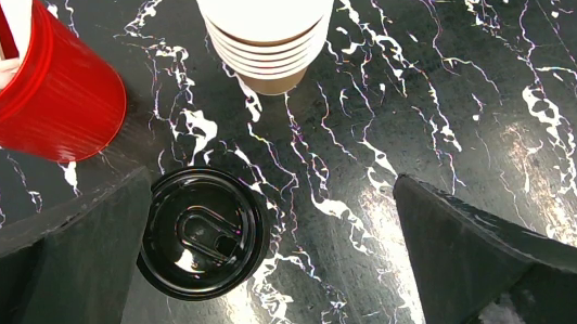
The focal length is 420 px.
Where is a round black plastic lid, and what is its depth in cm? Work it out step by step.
Location: (205, 241)
Edge pixels: (193, 299), (218, 170)
Size in pixels = √((218 − 193)² + (299 − 170)²) = 131 px
Actual size ≈ 8.6 cm
Distance = focal length × actual size / size in pixels = 420 × 8.6 / 131 = 27.6 cm
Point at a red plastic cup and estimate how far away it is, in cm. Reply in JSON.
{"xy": [60, 111], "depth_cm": 29.6}
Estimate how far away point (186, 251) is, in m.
0.290
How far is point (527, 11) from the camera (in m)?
0.414
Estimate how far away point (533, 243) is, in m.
0.085
